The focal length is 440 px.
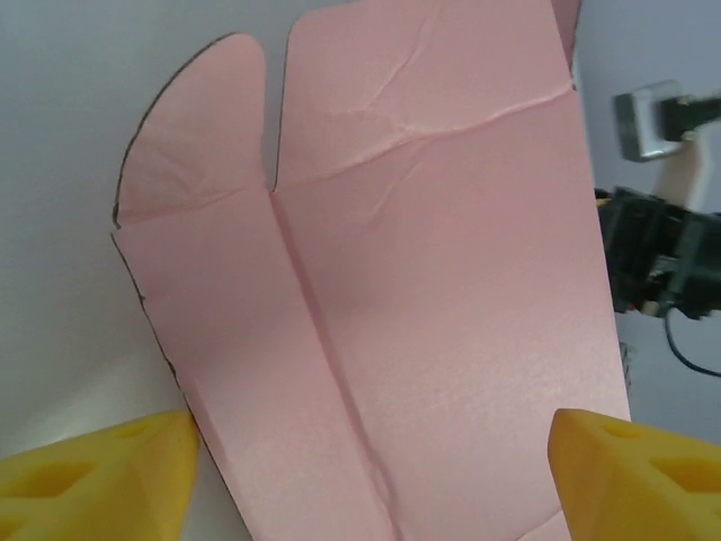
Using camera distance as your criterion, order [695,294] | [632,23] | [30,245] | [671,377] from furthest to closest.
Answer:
[671,377] → [632,23] → [695,294] → [30,245]

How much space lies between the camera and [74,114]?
10.7 cm

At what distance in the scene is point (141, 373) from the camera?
11.6 cm

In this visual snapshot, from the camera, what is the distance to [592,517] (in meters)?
0.077

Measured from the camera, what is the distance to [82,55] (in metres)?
0.109

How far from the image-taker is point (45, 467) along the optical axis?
7.1 centimetres

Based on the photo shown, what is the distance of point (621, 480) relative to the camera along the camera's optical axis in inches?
2.68

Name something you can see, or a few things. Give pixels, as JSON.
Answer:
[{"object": "paper box", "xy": [451, 339]}]

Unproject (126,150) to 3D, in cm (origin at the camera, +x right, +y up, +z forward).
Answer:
(-6.1, 3.2, 11.7)

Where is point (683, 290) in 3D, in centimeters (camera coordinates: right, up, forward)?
(18.1, -1.1, 24.2)

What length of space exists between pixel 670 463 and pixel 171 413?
0.088m

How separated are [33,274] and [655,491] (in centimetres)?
12.4

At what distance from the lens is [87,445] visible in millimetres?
75

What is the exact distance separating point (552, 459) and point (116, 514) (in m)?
0.082

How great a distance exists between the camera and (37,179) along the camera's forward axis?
0.100m

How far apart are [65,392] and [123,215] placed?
0.045 meters

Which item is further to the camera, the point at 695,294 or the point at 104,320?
the point at 695,294

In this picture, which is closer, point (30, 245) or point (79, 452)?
point (79, 452)
